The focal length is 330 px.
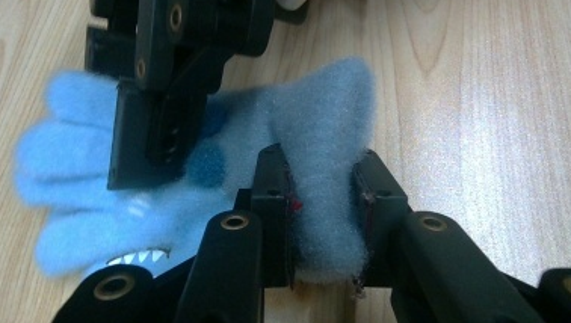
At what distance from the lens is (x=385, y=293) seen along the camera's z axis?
0.103 meters

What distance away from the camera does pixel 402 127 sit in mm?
123

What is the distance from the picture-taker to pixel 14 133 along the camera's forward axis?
0.508 ft

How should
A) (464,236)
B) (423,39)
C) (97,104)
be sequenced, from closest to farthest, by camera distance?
1. (464,236)
2. (97,104)
3. (423,39)

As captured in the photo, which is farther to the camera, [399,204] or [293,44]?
[293,44]

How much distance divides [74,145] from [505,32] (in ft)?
0.535

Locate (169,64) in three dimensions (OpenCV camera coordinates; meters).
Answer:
(-0.024, -0.020, 0.067)

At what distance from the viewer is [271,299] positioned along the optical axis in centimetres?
10.8

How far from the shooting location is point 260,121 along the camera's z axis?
0.314 feet

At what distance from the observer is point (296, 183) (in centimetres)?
8.4

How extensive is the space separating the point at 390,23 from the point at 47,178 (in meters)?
0.141

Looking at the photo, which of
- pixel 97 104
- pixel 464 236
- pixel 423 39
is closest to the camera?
pixel 464 236

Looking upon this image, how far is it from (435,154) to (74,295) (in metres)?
0.112

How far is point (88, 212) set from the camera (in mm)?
101

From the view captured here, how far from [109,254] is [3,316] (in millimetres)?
67

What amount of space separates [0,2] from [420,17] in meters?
0.238

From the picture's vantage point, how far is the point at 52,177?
3.85 inches

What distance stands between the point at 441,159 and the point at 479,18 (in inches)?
2.62

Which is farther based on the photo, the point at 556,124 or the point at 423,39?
the point at 423,39

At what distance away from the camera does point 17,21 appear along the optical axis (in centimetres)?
18.6

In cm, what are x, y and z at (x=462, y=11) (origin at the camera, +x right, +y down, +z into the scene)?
(7.5, -6.4, 13.8)

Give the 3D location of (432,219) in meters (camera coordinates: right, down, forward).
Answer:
(0.033, 0.013, 0.072)

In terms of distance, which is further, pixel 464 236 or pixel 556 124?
pixel 556 124
